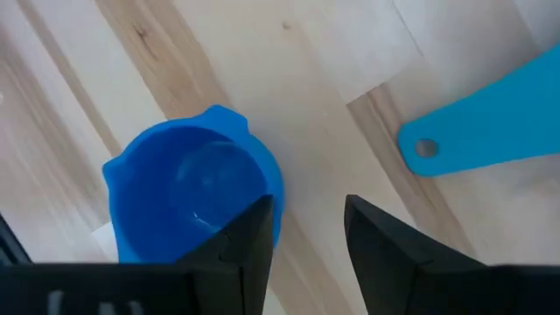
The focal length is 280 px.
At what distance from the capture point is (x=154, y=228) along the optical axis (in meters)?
0.135

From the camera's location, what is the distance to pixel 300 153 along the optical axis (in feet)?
0.509

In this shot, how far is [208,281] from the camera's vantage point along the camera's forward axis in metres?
0.039

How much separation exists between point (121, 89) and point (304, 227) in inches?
5.35

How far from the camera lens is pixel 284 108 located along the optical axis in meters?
0.153

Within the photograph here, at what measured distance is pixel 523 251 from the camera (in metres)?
0.141

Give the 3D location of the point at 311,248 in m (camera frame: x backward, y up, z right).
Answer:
(-0.162, -0.051, 0.017)

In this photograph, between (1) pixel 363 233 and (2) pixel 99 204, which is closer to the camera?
(1) pixel 363 233

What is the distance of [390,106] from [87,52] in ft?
0.586

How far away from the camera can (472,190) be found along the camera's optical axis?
142 mm

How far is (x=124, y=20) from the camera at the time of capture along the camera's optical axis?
0.163m

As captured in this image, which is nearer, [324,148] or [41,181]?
[324,148]

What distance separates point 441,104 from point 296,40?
0.260 ft

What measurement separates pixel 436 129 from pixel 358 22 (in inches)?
2.53

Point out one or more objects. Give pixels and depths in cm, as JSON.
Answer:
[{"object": "blue cup", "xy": [185, 201], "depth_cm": 15.4}]

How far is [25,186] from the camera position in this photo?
193mm

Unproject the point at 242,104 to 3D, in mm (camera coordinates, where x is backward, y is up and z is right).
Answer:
(-157, 30, -22)

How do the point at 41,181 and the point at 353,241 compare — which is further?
the point at 41,181
